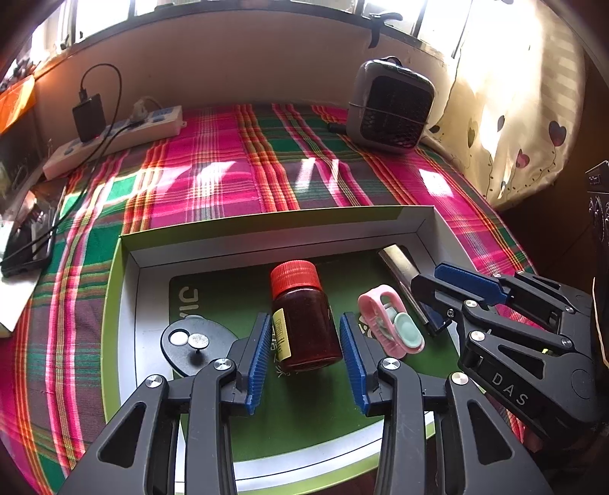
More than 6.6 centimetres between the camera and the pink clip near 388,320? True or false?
true
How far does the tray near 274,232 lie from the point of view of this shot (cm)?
Somewhere near 15.2 centimetres.
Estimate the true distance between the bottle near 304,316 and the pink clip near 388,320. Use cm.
Looks like 5.2 centimetres.
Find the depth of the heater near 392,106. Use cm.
Around 24.9 centimetres.
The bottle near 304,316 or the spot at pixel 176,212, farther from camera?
The spot at pixel 176,212 is the farther one.
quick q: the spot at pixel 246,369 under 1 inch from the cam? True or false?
false
